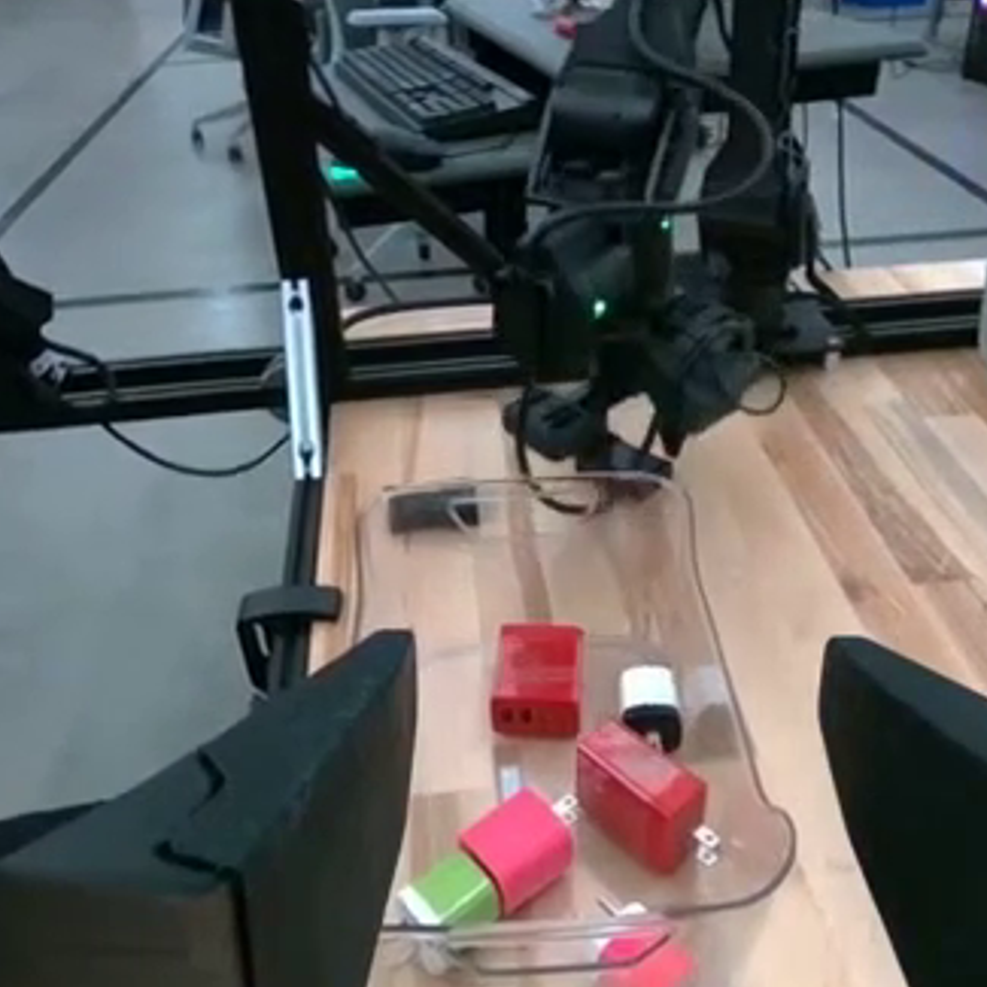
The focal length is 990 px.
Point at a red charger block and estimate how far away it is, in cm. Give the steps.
Location: (639, 794)
Opposite edges: (577, 757), (693, 835)
Apparent size = sqrt((693 - 577)^2 + (835 - 757)^2) = 140 px
True size ≈ 6.2 cm
Distance = focal length * true size / apparent size = 990 * 6.2 / 140 = 43.8 cm
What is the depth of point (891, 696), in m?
0.09
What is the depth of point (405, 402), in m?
0.81
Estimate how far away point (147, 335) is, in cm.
290.8
